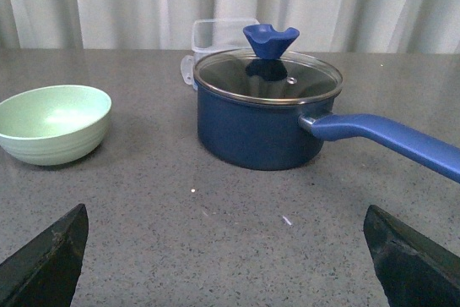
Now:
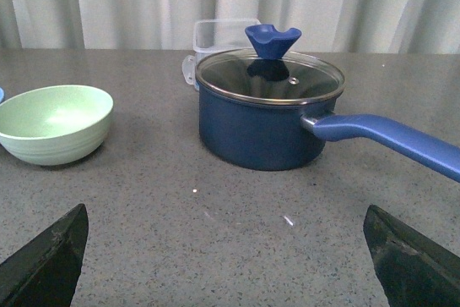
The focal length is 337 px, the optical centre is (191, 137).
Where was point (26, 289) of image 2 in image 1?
on the gripper
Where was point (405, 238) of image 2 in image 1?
on the gripper
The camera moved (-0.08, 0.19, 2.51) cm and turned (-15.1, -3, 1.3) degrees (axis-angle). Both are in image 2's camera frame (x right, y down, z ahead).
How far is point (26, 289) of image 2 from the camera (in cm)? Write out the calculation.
In image 1: it moves with the camera, so can't triangulate
Estimated depth: about 6.9 cm
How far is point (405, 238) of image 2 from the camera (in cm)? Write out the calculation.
In image 1: it moves with the camera, so can't triangulate
Estimated depth: about 8.2 cm
